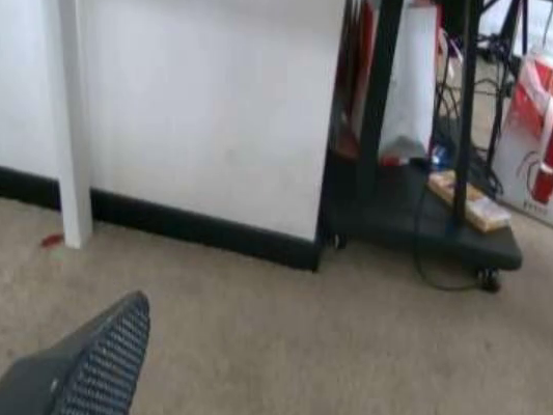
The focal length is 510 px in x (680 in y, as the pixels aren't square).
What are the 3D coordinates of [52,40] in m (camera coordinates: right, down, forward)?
(-0.331, -0.184, 0.787)

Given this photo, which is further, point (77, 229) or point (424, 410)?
point (77, 229)

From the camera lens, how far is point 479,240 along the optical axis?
977 mm

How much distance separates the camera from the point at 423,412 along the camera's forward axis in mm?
718

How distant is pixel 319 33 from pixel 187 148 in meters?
0.280

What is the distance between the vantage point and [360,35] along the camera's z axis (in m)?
1.058

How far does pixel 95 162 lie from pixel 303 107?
1.288 feet

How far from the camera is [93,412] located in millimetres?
93

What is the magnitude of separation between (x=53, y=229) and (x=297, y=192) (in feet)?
1.465

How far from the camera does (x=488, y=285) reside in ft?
3.260

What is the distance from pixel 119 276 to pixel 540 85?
40.50 inches

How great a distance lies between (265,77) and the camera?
0.851m

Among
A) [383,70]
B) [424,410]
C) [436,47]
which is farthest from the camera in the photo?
[436,47]

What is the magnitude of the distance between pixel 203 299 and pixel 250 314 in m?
0.082

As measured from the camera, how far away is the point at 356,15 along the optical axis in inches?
42.72

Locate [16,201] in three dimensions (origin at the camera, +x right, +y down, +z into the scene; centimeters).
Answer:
(-49.1, -0.6, 99.5)

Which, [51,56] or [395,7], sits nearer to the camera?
[51,56]

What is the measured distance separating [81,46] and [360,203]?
551mm

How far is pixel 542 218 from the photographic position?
126.2 centimetres

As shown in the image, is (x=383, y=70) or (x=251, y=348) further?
(x=383, y=70)

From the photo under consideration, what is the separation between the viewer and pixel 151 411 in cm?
66.4

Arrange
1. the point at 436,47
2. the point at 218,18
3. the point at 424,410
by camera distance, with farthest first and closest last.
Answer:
the point at 436,47, the point at 218,18, the point at 424,410

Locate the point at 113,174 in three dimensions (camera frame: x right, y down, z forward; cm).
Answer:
(-29.6, -4.3, 95.7)
